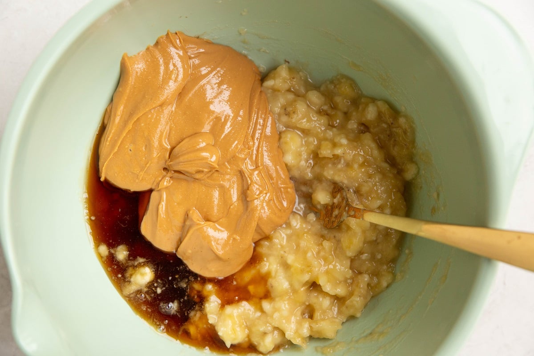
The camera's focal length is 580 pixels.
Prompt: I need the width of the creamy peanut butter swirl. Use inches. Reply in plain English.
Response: Approximately 3 in.

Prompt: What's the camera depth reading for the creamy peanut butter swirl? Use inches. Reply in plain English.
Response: Estimated at 11 in.

